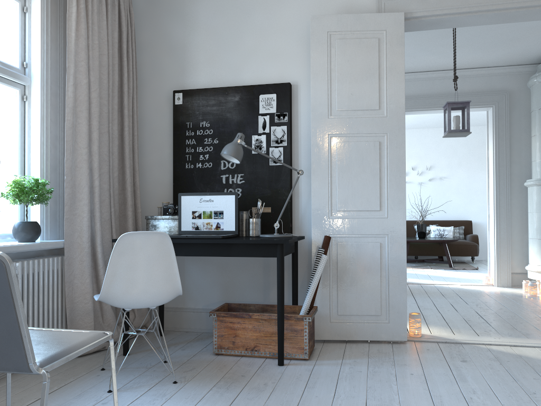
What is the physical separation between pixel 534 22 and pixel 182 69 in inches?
138

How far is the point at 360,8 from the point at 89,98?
6.72 ft

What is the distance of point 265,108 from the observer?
11.7 feet

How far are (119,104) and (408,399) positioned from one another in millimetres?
2827

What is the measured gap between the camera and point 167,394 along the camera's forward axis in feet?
7.76

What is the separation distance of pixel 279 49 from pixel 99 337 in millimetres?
2632

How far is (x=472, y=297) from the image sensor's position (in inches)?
203

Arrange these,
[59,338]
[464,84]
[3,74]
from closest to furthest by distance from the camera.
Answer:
[59,338]
[3,74]
[464,84]

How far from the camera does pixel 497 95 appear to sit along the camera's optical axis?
237 inches

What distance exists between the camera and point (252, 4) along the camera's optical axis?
12.0 ft

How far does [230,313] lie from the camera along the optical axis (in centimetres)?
301

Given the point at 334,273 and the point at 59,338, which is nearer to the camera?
the point at 59,338

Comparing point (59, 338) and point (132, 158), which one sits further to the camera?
point (132, 158)

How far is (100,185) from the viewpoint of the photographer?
3.25 m

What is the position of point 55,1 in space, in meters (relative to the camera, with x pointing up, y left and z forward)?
(1.41, 1.44, 3.14)

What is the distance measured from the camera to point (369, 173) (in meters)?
3.33

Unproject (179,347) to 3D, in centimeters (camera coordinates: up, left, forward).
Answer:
(-94, 63, 324)

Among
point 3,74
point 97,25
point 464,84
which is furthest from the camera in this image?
point 464,84

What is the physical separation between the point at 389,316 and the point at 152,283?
5.65 feet

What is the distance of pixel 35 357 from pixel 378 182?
97.0 inches

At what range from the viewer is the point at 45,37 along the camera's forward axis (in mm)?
3050

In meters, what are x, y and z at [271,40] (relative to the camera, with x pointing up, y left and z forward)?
(1.31, -0.01, 3.61)

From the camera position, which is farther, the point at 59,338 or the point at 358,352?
the point at 358,352
